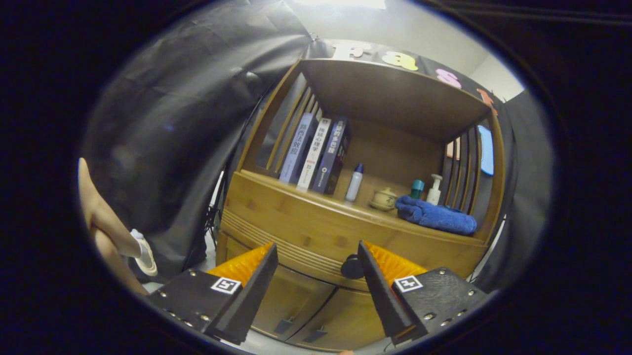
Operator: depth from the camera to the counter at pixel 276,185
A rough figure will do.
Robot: 11in
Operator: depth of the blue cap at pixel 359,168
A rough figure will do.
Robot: 20in
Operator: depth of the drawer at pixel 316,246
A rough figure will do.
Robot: 9in
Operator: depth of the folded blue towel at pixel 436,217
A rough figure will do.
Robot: 9in
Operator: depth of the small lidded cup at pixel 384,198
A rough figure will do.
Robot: 18in
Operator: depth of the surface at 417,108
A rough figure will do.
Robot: 15in
